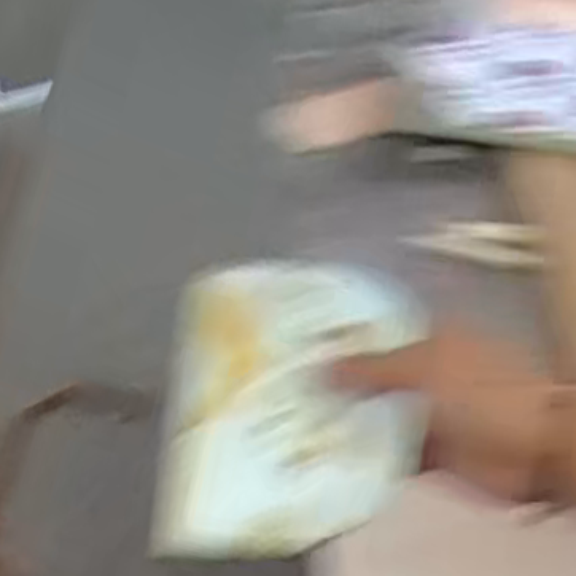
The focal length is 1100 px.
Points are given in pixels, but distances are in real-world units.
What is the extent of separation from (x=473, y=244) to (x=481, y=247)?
0.02m

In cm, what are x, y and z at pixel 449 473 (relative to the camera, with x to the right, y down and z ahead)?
(7.6, 8.8, 51.8)

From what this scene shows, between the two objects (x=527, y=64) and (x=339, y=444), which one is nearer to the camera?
(x=339, y=444)

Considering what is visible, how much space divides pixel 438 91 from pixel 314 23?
33.7 cm

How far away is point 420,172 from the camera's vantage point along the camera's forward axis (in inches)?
94.51

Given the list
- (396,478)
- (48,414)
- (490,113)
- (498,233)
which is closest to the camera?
(396,478)

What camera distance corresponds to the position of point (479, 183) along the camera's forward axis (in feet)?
7.80

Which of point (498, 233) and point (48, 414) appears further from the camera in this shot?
point (498, 233)

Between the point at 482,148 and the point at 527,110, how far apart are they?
21.9 centimetres

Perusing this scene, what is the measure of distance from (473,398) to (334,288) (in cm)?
9.2

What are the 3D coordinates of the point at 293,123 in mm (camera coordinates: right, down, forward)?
(13, -383, 2562)

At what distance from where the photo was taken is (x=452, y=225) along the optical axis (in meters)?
2.34

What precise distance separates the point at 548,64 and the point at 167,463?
2360 millimetres

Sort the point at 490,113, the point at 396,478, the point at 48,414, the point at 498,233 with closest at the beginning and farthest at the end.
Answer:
the point at 396,478 < the point at 48,414 < the point at 498,233 < the point at 490,113

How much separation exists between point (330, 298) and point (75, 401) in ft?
0.65

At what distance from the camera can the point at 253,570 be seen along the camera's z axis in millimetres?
537

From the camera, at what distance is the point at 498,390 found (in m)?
0.53

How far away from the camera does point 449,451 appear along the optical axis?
0.52 metres

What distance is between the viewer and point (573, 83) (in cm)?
273.8

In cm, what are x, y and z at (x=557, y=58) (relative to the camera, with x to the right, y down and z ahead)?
(67.0, -57.1, 272.3)

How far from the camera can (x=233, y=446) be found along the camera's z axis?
0.55 meters

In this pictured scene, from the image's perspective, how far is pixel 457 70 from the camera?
8.709 feet

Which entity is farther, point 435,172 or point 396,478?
point 435,172
